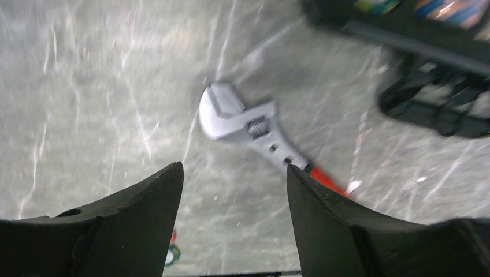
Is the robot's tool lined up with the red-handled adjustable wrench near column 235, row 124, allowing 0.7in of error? no
